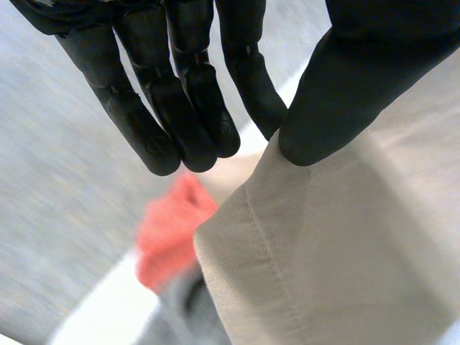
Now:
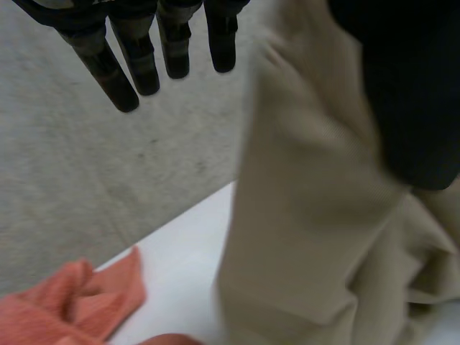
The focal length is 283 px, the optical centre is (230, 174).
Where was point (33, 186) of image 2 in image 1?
hidden
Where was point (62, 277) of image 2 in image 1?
[182, 185]
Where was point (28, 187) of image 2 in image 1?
hidden
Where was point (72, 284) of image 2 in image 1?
[190, 187]
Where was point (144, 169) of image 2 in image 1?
hidden
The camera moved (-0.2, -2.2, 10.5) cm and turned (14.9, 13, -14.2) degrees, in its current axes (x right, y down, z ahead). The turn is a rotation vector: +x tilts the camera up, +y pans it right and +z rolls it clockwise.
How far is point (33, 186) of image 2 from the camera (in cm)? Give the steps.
Same point in image 1: hidden, so can't triangulate
Estimated depth ≈ 46.3 cm
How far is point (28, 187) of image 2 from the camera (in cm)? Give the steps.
Same point in image 1: hidden, so can't triangulate
Estimated depth ≈ 45.9 cm
